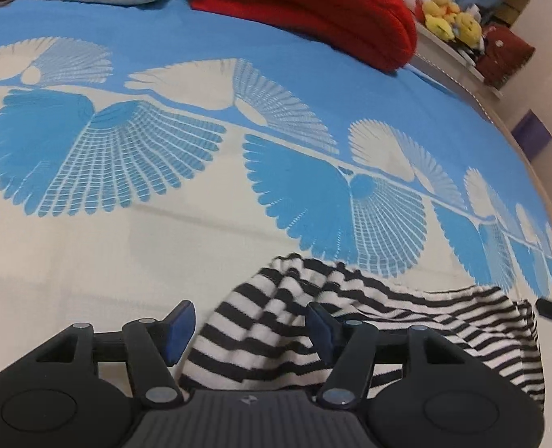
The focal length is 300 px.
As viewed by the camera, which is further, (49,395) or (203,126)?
(203,126)

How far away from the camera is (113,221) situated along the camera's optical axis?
199 mm

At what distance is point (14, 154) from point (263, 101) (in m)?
0.295

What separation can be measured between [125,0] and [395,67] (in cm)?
66.2

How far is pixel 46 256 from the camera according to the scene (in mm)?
163

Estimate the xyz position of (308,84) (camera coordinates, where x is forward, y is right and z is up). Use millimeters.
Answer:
(449, 55, 228)

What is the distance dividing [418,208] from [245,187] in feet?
0.808

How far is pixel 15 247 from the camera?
0.154 m

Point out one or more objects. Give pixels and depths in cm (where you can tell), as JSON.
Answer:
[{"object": "striped garment", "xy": [386, 302]}, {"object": "bedspread", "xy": [97, 248], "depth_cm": 18.4}]

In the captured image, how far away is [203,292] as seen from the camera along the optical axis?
199mm

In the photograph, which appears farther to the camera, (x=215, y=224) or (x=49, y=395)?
(x=215, y=224)

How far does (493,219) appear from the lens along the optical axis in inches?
19.25

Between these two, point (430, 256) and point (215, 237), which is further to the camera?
point (430, 256)

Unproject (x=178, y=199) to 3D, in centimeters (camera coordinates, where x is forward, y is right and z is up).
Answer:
(23.3, -7.9, 2.0)

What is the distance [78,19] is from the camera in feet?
1.133

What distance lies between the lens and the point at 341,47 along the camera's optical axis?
2.070 ft

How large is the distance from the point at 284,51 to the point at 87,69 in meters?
0.355

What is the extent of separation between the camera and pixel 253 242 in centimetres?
24.0
